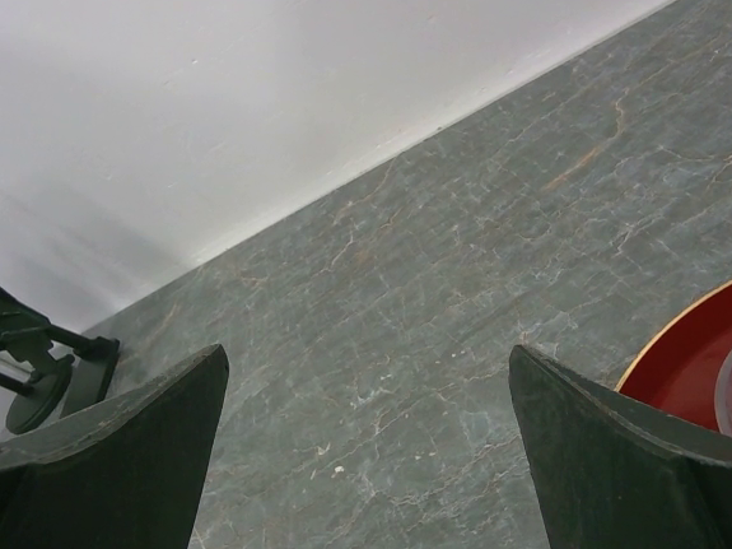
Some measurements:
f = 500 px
depth of point (150, 395) (cm) = 10
point (582, 255) distance from viewpoint (cm) = 35
camera distance difference point (247, 256) vs point (183, 413) (cm) = 51
distance from camera to point (639, 203) (cm) = 35
point (52, 242) or point (688, 344) in front = point (688, 344)
